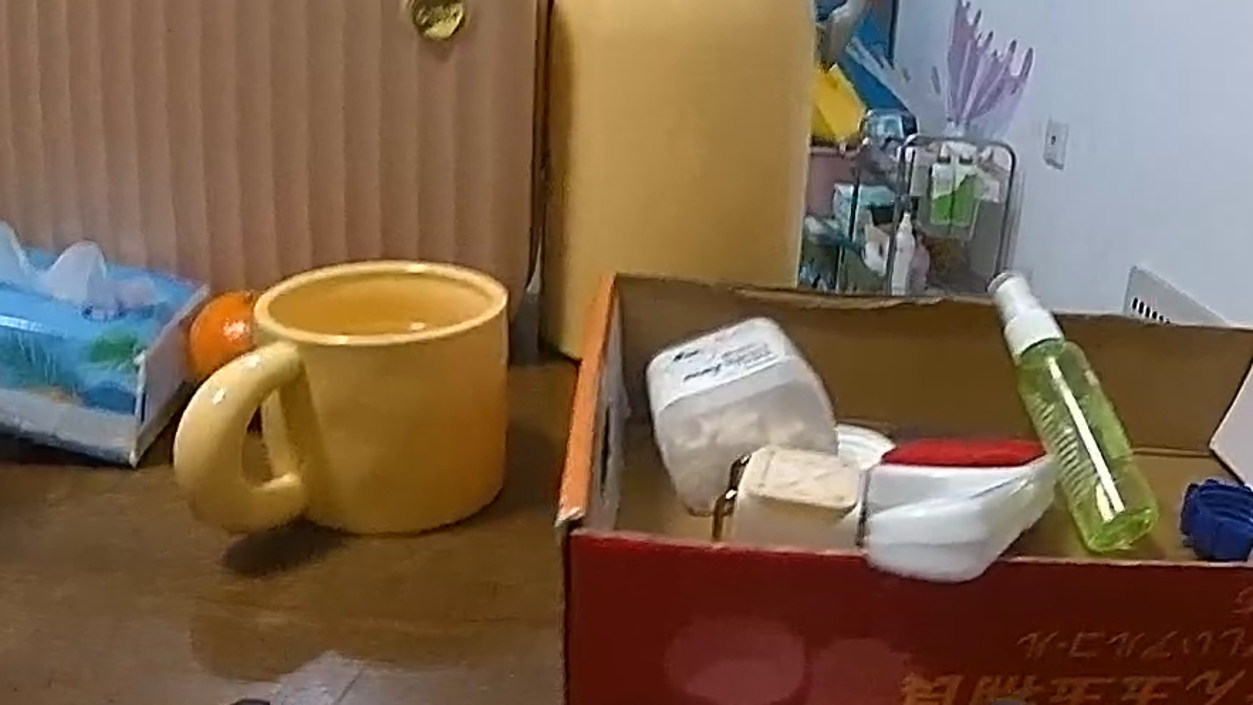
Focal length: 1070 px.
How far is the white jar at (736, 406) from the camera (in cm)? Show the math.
Physical span: about 6.5 cm
Opposite edges: (658, 445), (812, 369)
Apparent span = sqrt((812 - 658)^2 + (445 - 369)^2) = 172 px
Distance from the camera = focal length * physical span / apparent span = 1070 * 6.5 / 172 = 40.4 cm
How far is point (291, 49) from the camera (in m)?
0.457
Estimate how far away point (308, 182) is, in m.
0.486
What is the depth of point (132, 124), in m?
0.464
